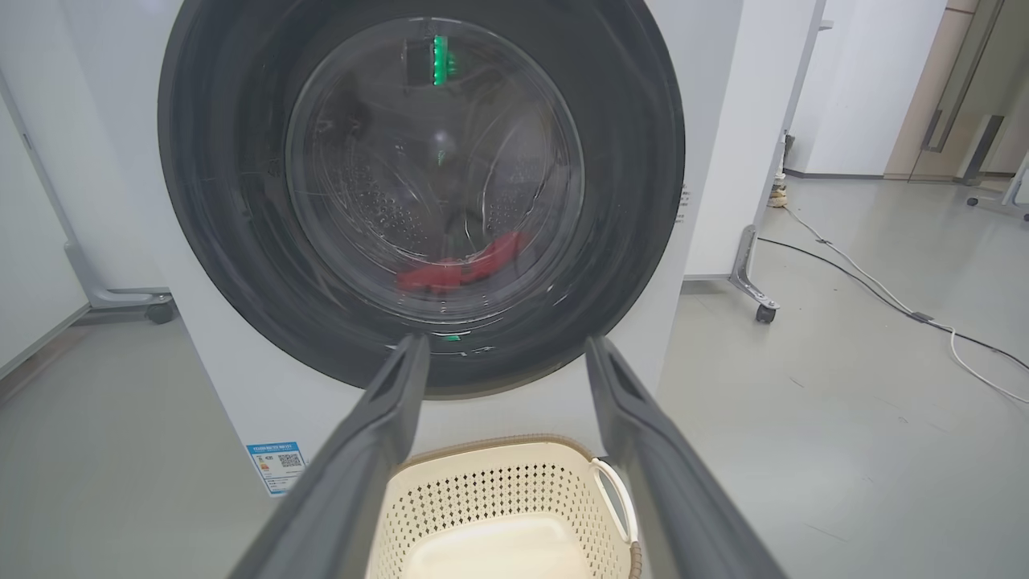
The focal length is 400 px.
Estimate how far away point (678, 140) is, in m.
0.361
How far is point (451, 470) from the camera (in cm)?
48.8
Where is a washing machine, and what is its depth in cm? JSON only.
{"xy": [402, 159], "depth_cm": 41.8}
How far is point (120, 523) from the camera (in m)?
0.507
